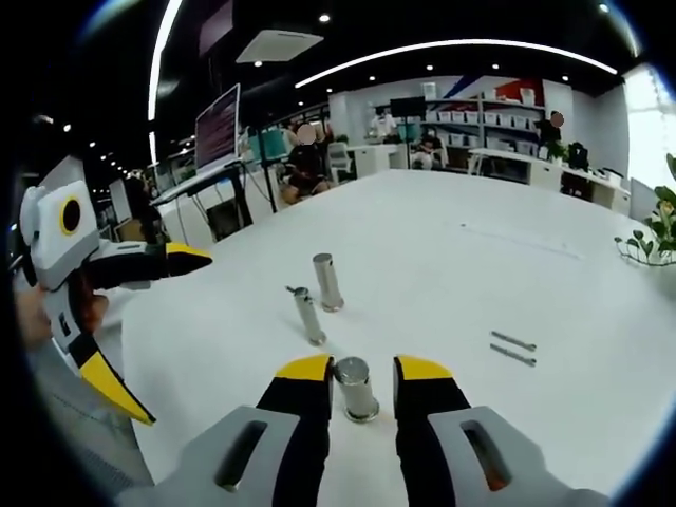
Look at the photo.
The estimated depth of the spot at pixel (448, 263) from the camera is 29 centimeters.
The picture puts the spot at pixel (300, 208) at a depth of 60 centimeters.
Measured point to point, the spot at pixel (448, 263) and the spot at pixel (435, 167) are 445 centimeters apart.
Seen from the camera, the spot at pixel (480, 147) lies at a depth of 387 centimeters.
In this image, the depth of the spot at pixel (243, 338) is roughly 21 centimeters.
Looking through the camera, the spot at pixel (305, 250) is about 38 centimeters away.
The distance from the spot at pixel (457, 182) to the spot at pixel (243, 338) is 80 centimeters.
